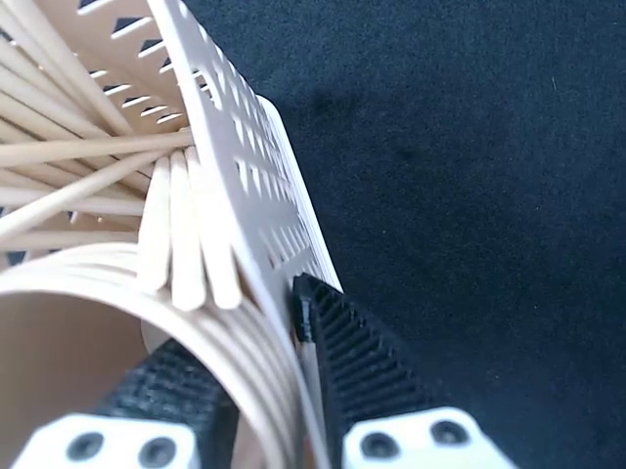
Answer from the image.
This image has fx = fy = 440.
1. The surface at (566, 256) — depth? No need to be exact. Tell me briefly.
Roughly 205 mm from the viewpoint.
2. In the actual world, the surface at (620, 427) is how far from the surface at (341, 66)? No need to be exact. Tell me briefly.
roughly 219 mm
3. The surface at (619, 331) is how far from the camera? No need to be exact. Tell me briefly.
208 mm.
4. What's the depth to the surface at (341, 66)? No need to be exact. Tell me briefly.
I'd say 203 mm.
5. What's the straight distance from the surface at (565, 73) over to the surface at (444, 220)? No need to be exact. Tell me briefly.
Estimated: 82 mm.
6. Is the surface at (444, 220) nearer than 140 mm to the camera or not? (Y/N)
N
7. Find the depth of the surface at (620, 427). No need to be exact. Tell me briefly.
Maybe 214 mm.
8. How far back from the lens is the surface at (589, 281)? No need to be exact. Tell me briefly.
The camera is 206 mm from the surface at (589, 281).
